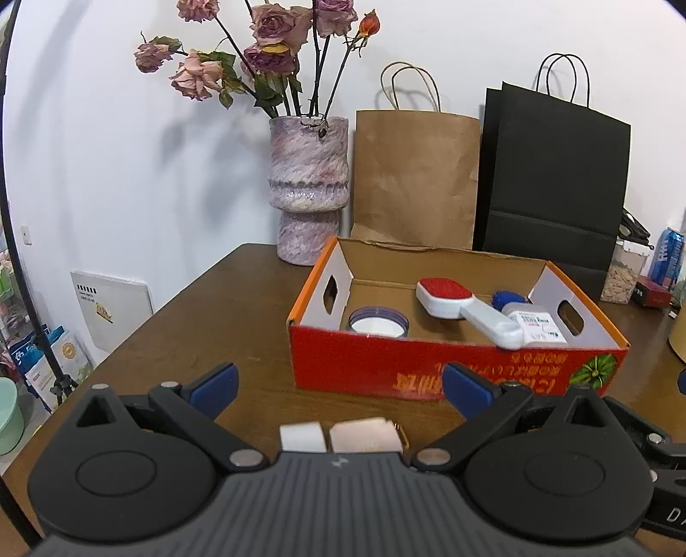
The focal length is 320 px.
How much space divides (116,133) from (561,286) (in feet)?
3.23

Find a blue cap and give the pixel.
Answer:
(508, 299)

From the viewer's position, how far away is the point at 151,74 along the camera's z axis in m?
0.52

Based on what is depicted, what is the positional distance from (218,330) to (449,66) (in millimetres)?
554

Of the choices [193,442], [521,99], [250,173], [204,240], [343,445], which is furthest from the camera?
[204,240]

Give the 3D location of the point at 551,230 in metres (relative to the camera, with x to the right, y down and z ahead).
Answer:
(0.329, -0.087, 0.421)

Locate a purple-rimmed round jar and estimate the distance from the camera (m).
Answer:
[377, 323], 0.361 m

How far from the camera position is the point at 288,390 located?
278 millimetres

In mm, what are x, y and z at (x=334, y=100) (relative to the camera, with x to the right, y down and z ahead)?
(-13, -333, 507)

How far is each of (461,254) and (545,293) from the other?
0.470 ft

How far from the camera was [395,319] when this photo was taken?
363mm

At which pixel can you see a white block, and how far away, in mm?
(302, 437), 182 mm

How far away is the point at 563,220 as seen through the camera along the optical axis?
410 millimetres

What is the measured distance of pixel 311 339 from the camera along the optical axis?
0.25 meters

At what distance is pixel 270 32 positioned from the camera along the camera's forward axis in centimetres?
29.1

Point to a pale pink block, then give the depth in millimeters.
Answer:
(364, 435), 190 millimeters

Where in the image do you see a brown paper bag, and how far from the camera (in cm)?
(413,176), 48.0 cm

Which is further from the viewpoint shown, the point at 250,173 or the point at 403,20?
the point at 250,173

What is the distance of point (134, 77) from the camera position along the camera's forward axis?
52.7 centimetres

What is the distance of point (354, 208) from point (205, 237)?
1.175 feet

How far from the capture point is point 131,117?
575 millimetres

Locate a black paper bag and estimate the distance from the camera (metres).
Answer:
(554, 171), 0.387 metres
